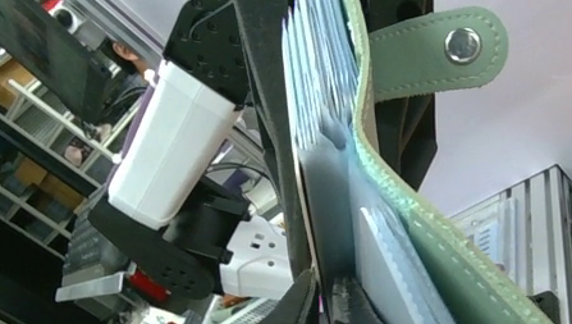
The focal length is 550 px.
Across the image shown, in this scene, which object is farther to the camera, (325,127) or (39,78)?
(39,78)

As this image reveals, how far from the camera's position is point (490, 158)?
2.379 feet

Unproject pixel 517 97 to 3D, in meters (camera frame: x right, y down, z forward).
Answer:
(0.286, -0.079, 0.659)

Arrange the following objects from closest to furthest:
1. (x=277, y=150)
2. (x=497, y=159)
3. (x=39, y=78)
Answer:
(x=277, y=150) < (x=497, y=159) < (x=39, y=78)

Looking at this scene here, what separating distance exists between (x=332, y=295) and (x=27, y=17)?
0.65 meters

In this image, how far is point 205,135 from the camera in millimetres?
384

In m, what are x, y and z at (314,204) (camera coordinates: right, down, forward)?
(0.007, 0.010, 0.129)

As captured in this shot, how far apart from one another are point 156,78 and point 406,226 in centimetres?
30.7

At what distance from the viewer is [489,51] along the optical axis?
15.1cm

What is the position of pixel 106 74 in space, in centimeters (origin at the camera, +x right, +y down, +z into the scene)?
(-19.0, -9.2, 63.0)

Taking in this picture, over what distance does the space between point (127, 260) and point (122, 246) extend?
0.543ft

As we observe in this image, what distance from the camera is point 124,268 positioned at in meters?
0.63

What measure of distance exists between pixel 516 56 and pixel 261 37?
1.750ft

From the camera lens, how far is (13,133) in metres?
4.50

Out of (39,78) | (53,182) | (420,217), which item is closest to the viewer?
(420,217)

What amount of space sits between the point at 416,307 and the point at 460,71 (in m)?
0.09

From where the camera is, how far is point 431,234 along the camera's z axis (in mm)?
94

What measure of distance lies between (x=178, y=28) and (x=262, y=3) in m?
0.15

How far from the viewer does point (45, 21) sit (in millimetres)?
634

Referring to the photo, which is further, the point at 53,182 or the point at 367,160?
the point at 53,182

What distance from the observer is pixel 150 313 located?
3878mm

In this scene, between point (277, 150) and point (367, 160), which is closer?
point (367, 160)

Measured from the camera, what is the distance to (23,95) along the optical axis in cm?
440.2
